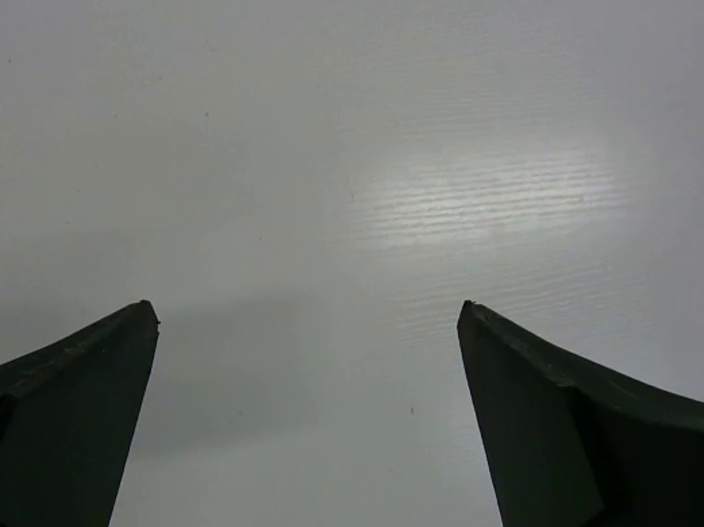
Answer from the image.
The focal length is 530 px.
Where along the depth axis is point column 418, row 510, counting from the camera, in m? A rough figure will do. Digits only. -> 0.32
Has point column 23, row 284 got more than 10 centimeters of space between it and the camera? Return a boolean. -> true
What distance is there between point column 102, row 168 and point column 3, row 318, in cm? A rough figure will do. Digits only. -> 10
